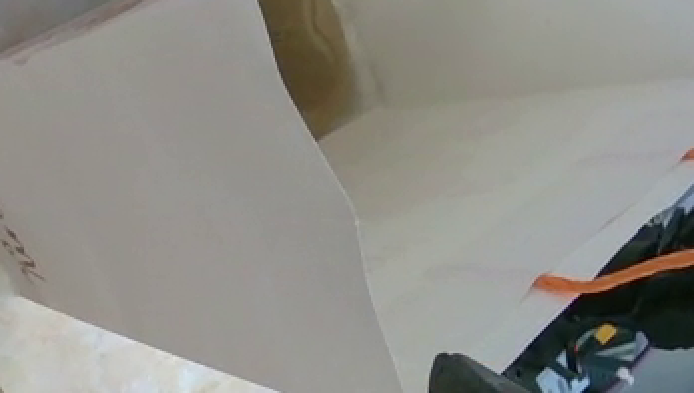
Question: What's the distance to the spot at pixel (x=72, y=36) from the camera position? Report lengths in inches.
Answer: 9.5 inches

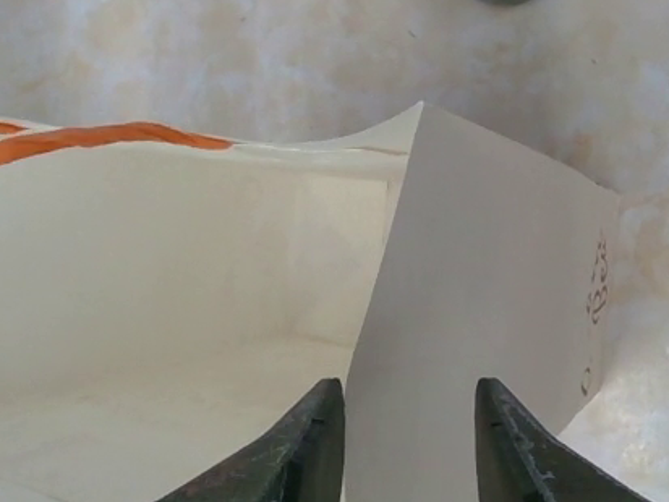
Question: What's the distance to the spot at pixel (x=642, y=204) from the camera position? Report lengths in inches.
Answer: 14.3 inches

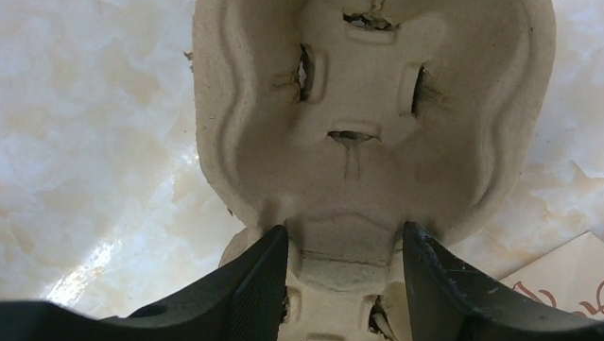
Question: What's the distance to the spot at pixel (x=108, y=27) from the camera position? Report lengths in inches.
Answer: 7.7 inches

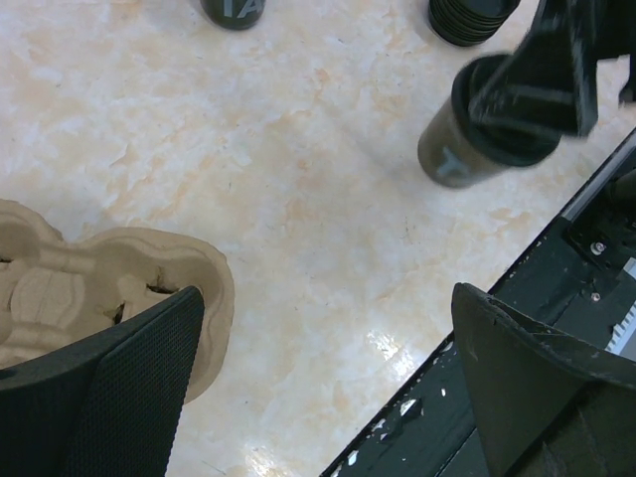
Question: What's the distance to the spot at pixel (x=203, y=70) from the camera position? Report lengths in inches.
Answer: 16.8 inches

